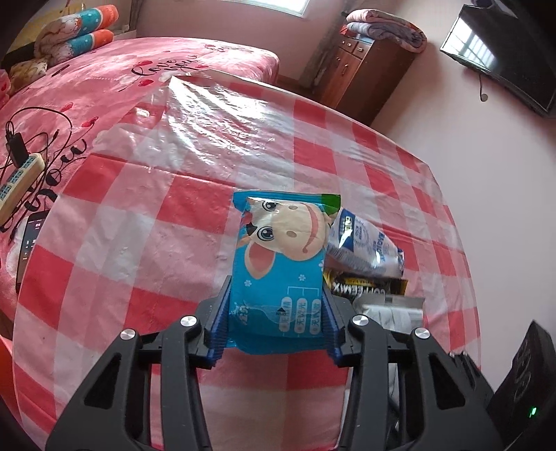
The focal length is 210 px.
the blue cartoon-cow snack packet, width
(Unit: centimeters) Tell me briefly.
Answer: 4.5 cm wide.
